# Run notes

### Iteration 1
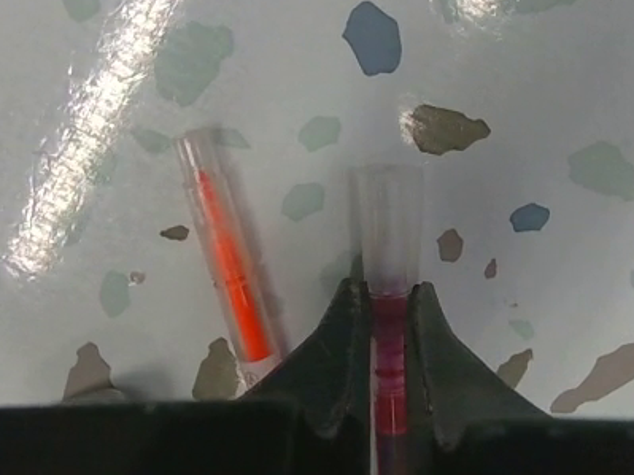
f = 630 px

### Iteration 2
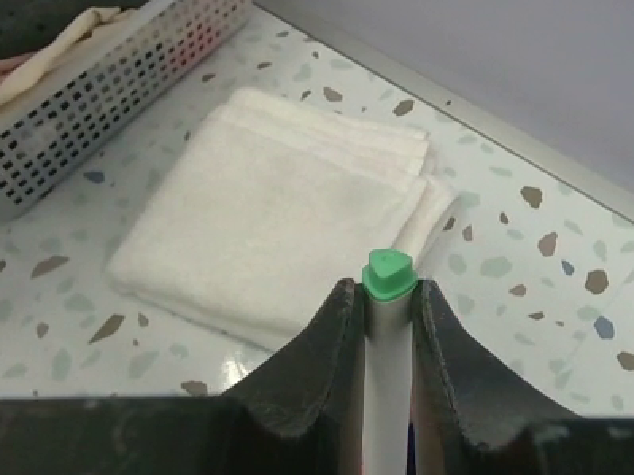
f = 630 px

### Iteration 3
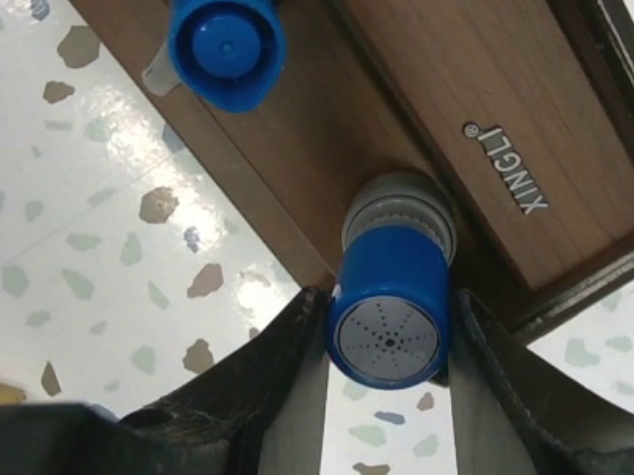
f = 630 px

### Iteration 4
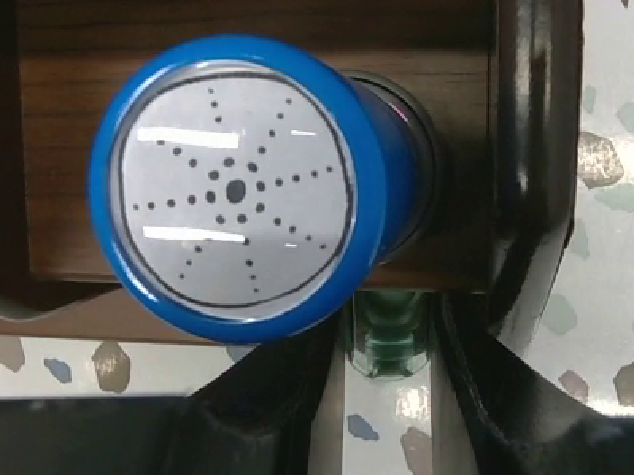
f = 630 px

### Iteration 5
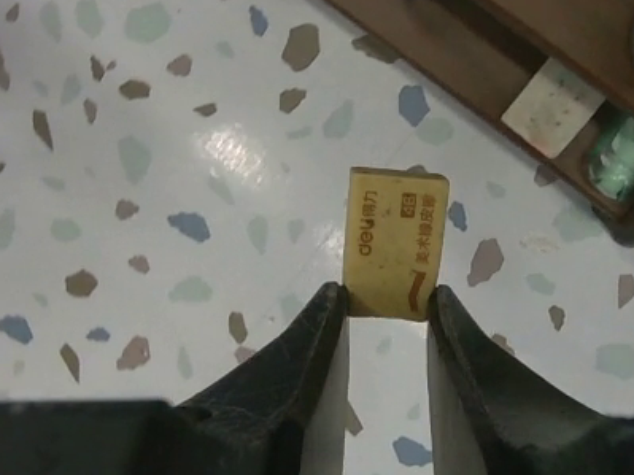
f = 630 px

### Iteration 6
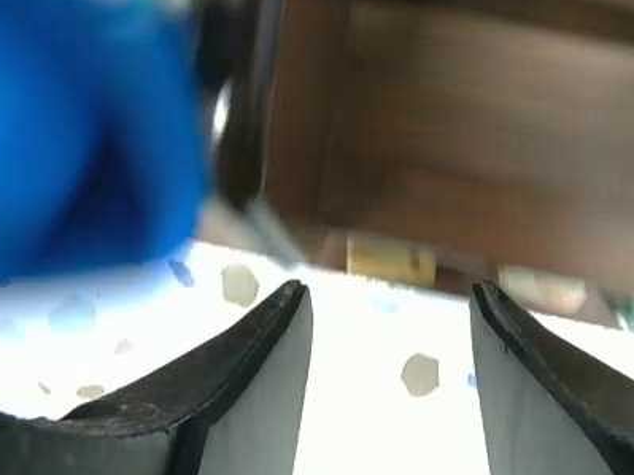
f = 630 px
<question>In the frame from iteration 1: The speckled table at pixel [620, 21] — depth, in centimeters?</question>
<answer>13.4</answer>
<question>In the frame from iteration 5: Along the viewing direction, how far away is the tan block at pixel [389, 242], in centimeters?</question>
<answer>13.6</answer>
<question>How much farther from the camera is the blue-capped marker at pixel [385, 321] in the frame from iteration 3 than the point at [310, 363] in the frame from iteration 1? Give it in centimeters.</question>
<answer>3.5</answer>
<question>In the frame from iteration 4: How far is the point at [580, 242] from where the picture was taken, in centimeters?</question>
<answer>18.7</answer>
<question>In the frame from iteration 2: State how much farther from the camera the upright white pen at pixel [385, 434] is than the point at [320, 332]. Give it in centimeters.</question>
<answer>6.0</answer>
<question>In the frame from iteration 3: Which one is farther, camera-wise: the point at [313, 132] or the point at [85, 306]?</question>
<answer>point at [85, 306]</answer>
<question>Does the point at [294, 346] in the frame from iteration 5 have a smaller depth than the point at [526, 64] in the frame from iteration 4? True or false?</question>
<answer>false</answer>
